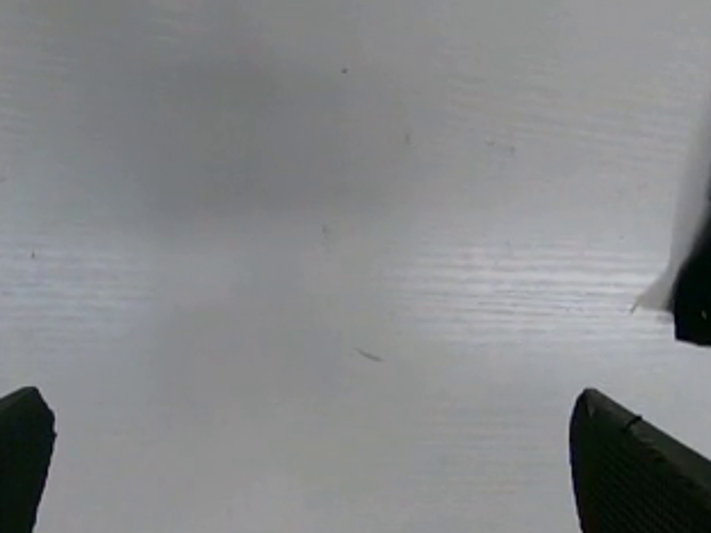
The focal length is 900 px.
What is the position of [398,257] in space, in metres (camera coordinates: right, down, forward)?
(0.016, -0.003, 0.340)

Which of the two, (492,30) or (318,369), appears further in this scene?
(318,369)

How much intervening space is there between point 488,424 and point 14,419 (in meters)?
0.282

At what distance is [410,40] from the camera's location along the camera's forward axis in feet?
0.999

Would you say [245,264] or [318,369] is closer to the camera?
[245,264]

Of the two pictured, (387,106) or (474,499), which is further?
(474,499)

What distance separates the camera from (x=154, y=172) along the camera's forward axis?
0.302 m

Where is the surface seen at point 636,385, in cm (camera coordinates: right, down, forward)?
(12.5, 5.3, 39.9)

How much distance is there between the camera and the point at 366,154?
319 millimetres

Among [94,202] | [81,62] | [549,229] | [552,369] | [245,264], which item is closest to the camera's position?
[81,62]

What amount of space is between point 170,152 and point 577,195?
0.155 m

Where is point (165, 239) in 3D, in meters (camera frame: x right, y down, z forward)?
(-0.066, -0.009, 0.313)

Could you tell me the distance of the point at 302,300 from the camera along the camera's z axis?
1.108 ft

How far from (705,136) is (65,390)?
0.860ft

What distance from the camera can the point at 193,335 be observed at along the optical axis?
33.2cm

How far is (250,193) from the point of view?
31.4cm

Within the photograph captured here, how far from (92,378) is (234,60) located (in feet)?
0.420

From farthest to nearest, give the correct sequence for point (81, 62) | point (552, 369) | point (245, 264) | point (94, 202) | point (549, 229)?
point (552, 369) > point (549, 229) > point (245, 264) > point (94, 202) > point (81, 62)

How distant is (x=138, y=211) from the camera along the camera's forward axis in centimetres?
30.7

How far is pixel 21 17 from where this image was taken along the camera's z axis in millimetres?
271

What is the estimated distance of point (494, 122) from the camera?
1.070 feet

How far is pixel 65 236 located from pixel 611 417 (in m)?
0.225

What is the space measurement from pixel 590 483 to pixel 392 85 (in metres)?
0.201
